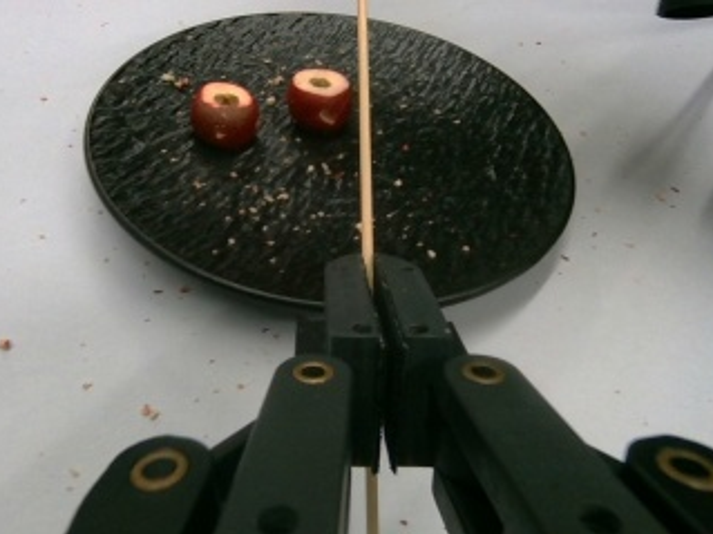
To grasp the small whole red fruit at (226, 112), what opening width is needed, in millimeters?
28
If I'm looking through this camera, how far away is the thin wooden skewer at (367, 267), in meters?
0.107
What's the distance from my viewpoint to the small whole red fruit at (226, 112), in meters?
0.203
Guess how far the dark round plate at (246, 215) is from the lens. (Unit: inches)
7.3
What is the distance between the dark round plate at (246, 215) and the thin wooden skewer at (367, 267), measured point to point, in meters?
0.090
